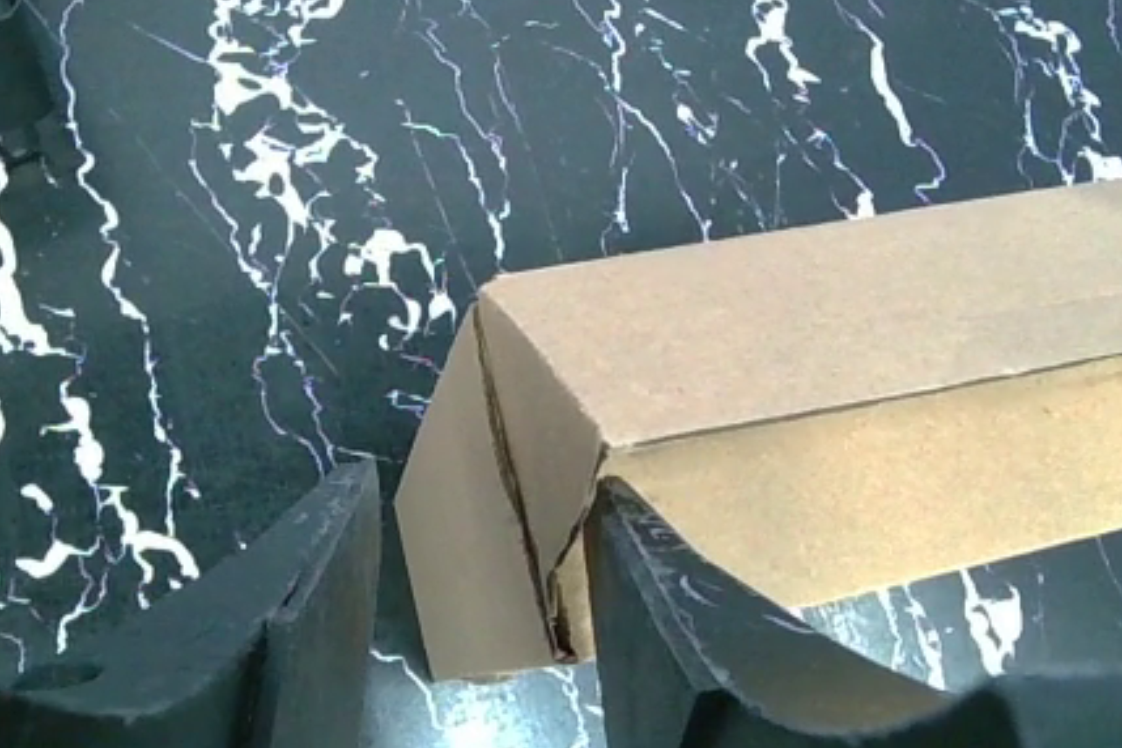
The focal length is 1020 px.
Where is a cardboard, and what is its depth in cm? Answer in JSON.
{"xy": [853, 406], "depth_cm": 12.7}
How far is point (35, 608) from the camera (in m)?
0.31
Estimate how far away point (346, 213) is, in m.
0.37
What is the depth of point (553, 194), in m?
0.39
